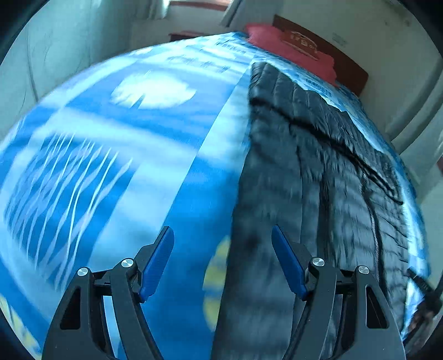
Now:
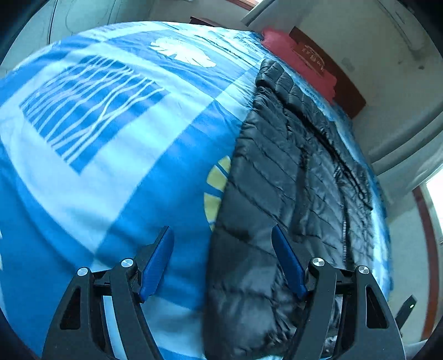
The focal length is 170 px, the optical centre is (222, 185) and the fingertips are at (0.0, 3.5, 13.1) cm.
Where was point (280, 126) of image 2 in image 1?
[289, 160]
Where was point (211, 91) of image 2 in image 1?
[192, 140]
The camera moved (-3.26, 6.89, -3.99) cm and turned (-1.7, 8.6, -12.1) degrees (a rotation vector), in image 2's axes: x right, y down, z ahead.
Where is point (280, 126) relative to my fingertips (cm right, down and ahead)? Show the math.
Same point in image 1: (289, 160)
Lens distortion: too large to triangulate
Estimated depth ≈ 23.6 cm
Right of the camera ≈ 8.7 cm
Down from the camera ≈ -8.9 cm
From the fingertips = (right, down, depth) - fingertips = (8.7, -8.9, 23.6) - (0.0, 3.5, 13.1) = (8.7, -12.4, 10.5) cm
Is that point where the fingertips would close? no
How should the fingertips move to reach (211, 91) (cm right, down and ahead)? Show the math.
Same point in image 1: (192, 140)
Lens distortion: significant, but it mostly cancels in the depth
With the camera's turn undone = (192, 140) rotated by (1.7, -8.6, 12.1) degrees = (176, 125)
Shift in x = 176 - 211 = -35 px
Pixels from centre = 176 - 222 = -46 px
Depth = (focal length · move right - pixels from centre · move ahead) / shift = (170 · (-3.26) - (-46) · (-3.99)) / (-35) = (-554.2 - 183.54) / (-35) = -737.74 / (-35) = 21.1 cm
Right of the camera ≈ -1.6 cm
Down from the camera ≈ -13.1 cm
From the fingertips = (right, down, depth) - fingertips = (-1.6, -13.1, 21.1) - (0.0, 3.5, 13.1) = (-1.6, -16.6, 8.0) cm
Is that point where the fingertips would close? no
